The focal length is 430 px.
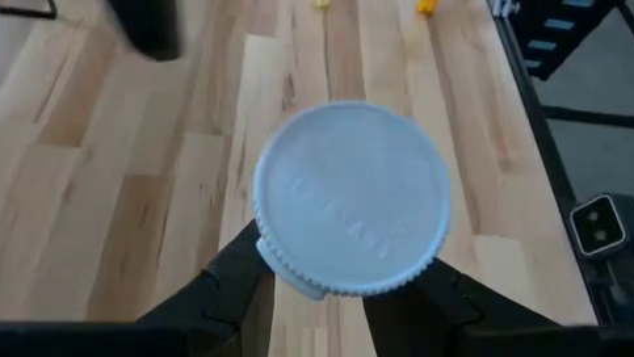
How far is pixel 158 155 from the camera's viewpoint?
369 millimetres

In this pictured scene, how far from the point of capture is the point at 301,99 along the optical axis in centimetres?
43.4

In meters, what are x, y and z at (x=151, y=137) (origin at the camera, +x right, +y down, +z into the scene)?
(-0.152, -0.038, 0.378)

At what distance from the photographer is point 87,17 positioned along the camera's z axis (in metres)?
0.437

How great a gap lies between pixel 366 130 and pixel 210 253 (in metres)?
0.287

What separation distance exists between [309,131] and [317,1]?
1.601 feet

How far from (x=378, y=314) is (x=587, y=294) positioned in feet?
1.222

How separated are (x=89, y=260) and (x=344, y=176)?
30.8 cm

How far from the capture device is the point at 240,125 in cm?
40.3

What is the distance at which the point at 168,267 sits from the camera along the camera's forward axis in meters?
0.323

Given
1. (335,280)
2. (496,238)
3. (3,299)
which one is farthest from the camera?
(496,238)

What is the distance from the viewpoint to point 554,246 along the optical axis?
1.325 ft

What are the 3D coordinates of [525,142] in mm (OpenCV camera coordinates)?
(219, -38, 463)

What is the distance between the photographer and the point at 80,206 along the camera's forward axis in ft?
1.090

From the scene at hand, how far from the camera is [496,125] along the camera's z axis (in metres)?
0.468

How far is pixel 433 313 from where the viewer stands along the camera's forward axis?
67mm

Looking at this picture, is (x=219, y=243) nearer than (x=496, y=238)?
Yes

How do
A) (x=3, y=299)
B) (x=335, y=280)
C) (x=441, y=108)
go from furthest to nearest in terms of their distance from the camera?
(x=441, y=108) > (x=3, y=299) > (x=335, y=280)

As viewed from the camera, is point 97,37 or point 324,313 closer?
point 324,313

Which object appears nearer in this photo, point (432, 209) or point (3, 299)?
point (432, 209)

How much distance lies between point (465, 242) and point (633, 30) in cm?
239.5

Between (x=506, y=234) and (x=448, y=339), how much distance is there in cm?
37.0

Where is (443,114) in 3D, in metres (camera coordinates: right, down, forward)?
(0.133, -0.068, 0.461)
